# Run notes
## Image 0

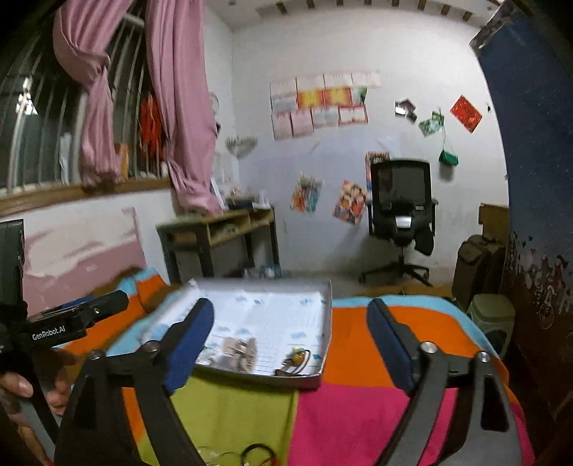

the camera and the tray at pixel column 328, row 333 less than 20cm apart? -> No
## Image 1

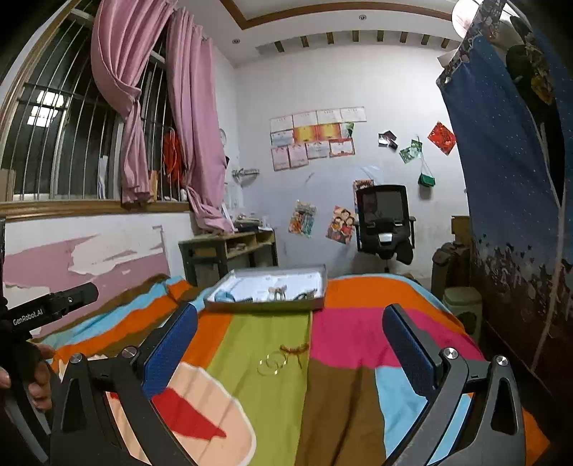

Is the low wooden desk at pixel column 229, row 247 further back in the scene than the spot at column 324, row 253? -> No
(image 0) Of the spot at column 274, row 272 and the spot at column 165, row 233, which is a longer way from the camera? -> The spot at column 274, row 272
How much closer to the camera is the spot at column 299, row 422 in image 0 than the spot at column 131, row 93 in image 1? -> 60cm
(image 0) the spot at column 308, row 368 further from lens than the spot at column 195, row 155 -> No
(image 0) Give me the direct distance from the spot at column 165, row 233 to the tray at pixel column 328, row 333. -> Around 123cm
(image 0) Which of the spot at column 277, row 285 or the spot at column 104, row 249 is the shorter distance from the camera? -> The spot at column 277, row 285
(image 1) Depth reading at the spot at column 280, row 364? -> Around 41cm
